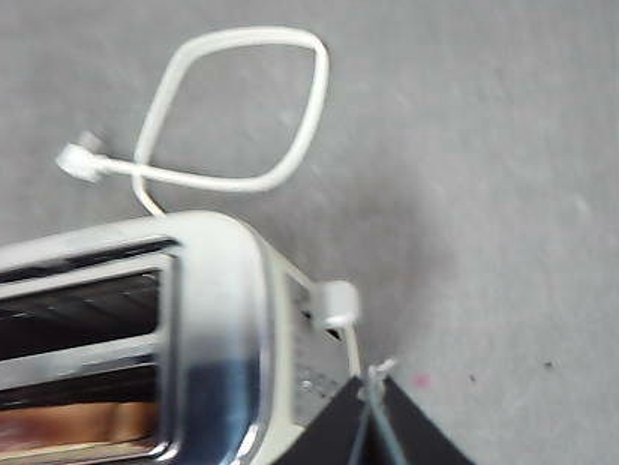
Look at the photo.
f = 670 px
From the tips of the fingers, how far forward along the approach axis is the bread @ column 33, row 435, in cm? Close to 17.3 cm.
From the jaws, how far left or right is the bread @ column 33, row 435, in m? 0.176 m left or so.
